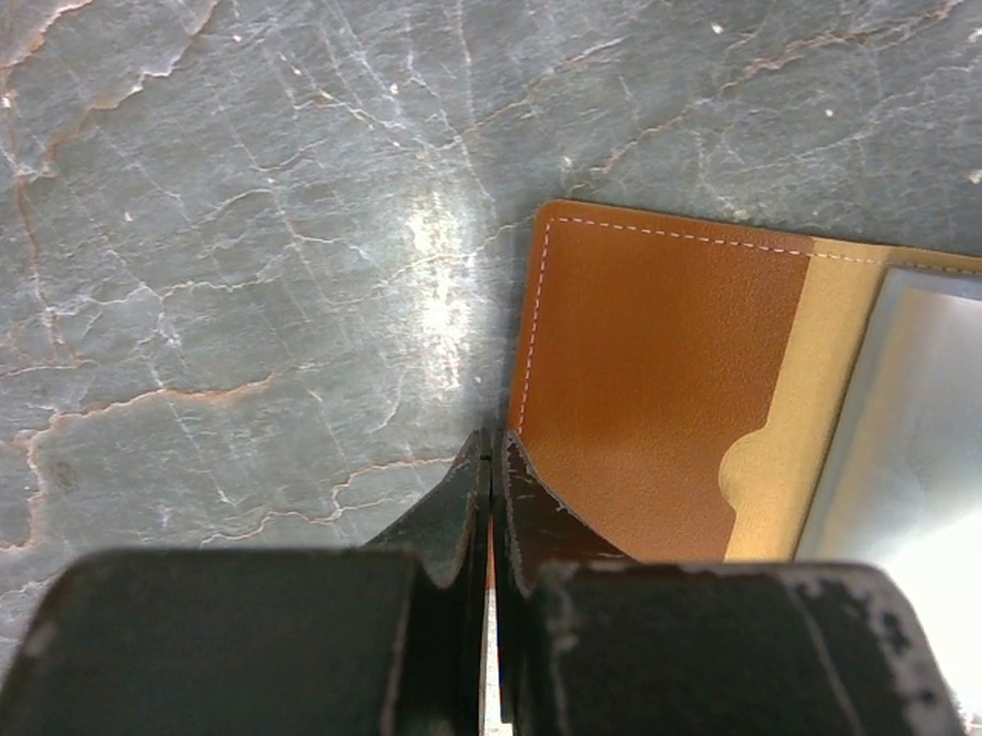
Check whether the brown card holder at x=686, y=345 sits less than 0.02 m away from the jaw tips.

No

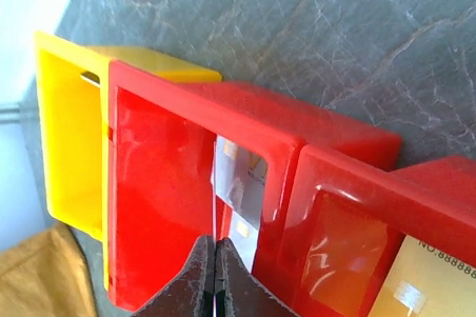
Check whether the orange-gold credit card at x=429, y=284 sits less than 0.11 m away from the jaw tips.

Yes

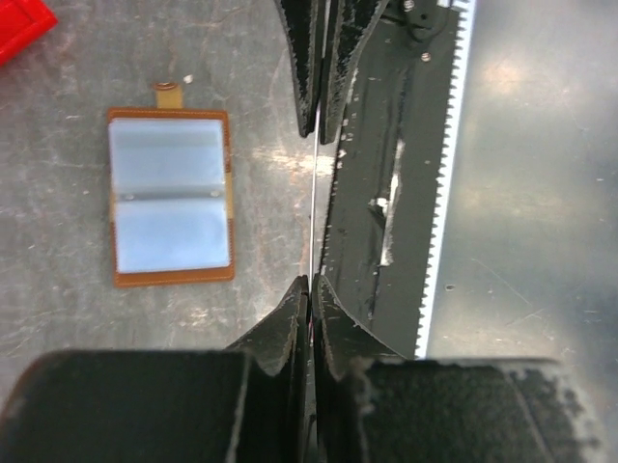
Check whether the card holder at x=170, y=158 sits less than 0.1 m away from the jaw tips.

No

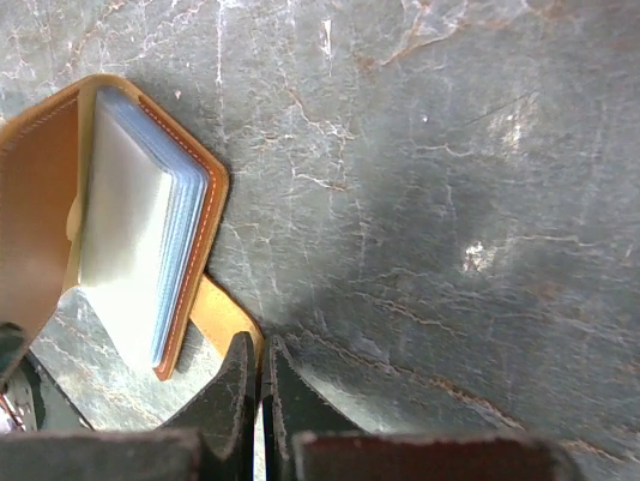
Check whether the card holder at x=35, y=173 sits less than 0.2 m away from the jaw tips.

Yes

